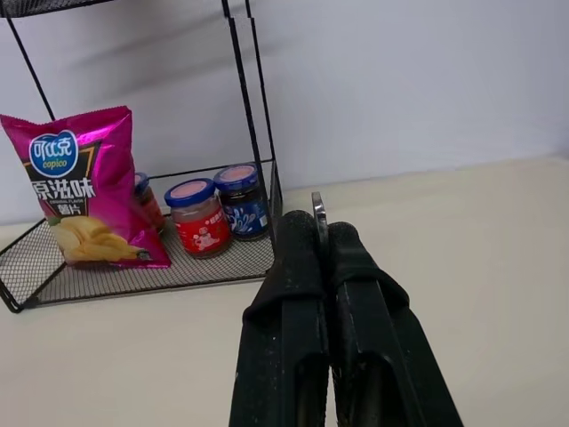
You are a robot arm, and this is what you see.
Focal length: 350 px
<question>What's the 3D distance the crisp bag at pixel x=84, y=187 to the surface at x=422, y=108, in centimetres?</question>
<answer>47.0cm.</answer>
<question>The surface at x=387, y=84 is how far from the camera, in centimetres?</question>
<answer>51.0cm.</answer>
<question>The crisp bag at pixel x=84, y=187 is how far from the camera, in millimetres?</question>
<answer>367mm.</answer>
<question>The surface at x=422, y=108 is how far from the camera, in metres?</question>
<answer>0.526m.</answer>
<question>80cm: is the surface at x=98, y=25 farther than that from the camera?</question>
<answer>No.</answer>
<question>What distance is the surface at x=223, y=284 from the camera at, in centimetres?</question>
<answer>38.1cm.</answer>
